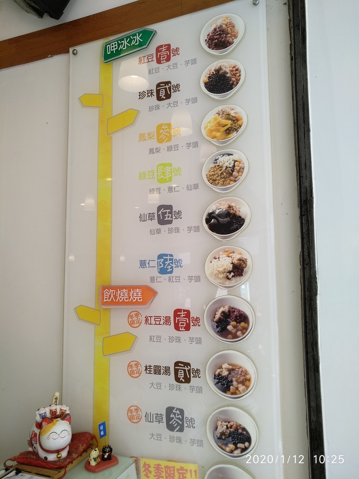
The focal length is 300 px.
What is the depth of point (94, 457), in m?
0.838
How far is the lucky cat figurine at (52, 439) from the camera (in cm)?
86.3
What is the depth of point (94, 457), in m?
0.838
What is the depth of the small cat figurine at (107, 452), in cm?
87.0
